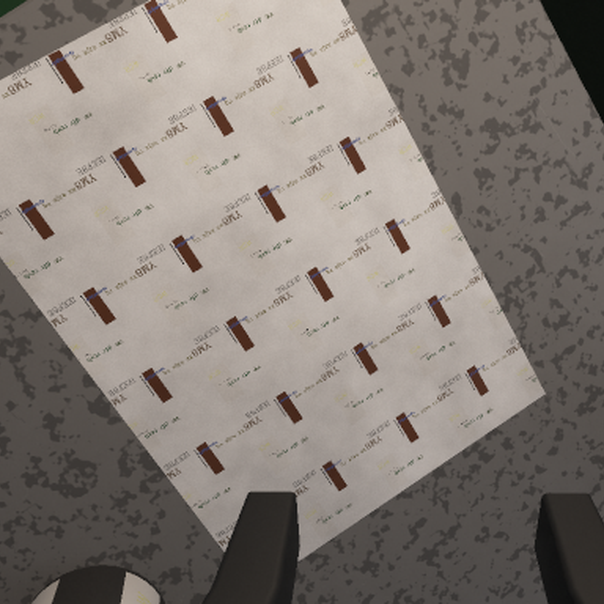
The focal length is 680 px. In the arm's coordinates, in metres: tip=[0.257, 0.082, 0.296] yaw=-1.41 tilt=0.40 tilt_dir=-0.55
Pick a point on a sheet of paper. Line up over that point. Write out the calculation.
Sheet of paper: pixel (249, 257)
Spot straight below the gripper: (272, 291)
Error right in the picture ≈ -0.012 m
Error up in the picture ≈ 0.018 m
Picture right, in the arm's axes = (cos(yaw), sin(yaw)) = (cos(-1.41), sin(-1.41)) = (0.160, -0.987)
Picture up, in the arm's axes = (-sin(yaw), cos(yaw)) = (0.987, 0.160)
Move = error right · picture right + error up · picture up = -0.012 · (0.160, -0.987) + 0.018 · (0.987, 0.160) = (0.016, 0.015) m
Target = tip + move = (0.257, 0.082) + (0.016, 0.015) = (0.273, 0.097) m
Distance to move = √(0.016² + 0.015²) = 0.022 m
Lined up before moving (within 0.02 m)? 0.022 ≥ 0.02, so no
